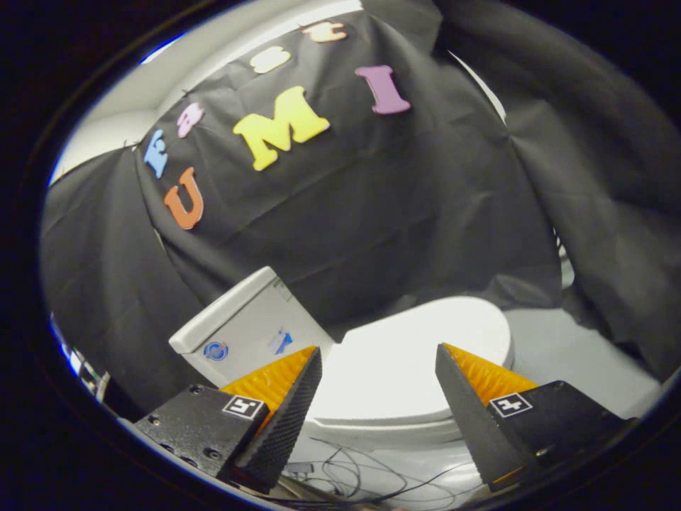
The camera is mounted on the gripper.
* **can see the single tank:** yes
